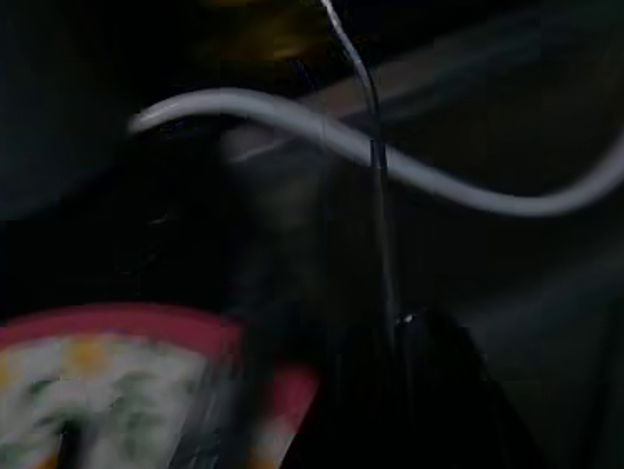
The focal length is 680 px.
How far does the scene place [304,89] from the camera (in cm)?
35.7

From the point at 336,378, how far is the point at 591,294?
0.416 m

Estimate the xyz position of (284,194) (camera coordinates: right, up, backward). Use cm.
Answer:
(-1.3, 1.9, -32.4)

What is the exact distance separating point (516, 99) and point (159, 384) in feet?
0.874

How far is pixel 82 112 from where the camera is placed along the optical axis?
11.45 inches

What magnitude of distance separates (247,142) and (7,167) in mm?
110

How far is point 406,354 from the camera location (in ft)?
0.306

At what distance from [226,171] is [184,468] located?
157 millimetres

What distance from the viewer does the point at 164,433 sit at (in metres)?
0.194

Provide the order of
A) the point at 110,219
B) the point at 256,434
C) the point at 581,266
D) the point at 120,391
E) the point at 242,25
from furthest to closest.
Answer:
the point at 581,266, the point at 242,25, the point at 110,219, the point at 120,391, the point at 256,434

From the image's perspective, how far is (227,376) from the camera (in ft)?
0.652

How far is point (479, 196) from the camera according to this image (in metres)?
0.354

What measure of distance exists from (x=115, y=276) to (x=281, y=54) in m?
0.164

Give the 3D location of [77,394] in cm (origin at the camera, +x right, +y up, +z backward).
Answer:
(-7.3, -5.0, -21.1)

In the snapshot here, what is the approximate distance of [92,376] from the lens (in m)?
0.214

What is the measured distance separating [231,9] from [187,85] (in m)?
0.047

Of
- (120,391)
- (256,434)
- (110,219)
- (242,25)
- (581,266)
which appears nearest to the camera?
(256,434)

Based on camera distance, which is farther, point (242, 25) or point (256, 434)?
point (242, 25)

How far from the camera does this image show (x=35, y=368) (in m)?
0.219

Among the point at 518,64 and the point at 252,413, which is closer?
the point at 252,413

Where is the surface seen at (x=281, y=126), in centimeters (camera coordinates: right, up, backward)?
(-1.5, 5.4, -33.6)

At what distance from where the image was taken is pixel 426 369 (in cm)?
8.8

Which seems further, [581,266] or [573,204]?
[581,266]
